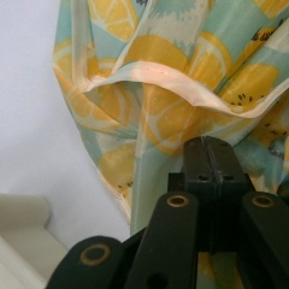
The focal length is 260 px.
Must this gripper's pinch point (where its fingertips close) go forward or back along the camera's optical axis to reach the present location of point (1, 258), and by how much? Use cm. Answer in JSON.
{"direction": "back", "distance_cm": 2.5}

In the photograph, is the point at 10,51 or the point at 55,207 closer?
the point at 55,207

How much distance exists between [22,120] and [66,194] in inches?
1.79

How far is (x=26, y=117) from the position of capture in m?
0.140

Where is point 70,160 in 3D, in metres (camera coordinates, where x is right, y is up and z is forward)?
(-0.035, -0.008, 0.130)

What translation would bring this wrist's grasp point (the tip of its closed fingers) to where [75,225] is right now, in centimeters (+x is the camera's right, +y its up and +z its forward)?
(-5.5, -2.9, 1.1)

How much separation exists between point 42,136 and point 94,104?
4.9 cm

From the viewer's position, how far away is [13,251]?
8.7 cm

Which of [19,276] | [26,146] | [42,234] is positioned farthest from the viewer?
[26,146]

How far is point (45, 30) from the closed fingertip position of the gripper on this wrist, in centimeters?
11.0

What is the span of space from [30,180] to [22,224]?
0.030 metres

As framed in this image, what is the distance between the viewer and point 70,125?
133 millimetres

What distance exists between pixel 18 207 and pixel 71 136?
4.0 centimetres

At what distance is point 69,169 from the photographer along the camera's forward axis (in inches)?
5.08

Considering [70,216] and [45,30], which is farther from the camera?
[45,30]

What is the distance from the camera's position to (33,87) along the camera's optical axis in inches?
5.64

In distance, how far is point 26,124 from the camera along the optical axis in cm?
13.9

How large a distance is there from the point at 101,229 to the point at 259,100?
8.5 cm

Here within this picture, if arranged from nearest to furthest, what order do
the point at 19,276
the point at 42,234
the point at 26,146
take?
the point at 19,276
the point at 42,234
the point at 26,146

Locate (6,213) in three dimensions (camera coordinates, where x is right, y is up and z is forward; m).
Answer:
(-0.049, -0.025, 0.100)

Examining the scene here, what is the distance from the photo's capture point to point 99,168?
10.5cm

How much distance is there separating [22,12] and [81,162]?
0.310 feet

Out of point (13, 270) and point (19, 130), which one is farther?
point (19, 130)

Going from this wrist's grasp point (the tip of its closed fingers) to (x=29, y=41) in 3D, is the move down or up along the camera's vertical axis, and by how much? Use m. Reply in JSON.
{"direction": "up", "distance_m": 0.063}

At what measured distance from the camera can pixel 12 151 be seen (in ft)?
0.452

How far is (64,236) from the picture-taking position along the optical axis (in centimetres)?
12.2

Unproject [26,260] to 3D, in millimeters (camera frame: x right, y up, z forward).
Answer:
(-37, -36, 86)
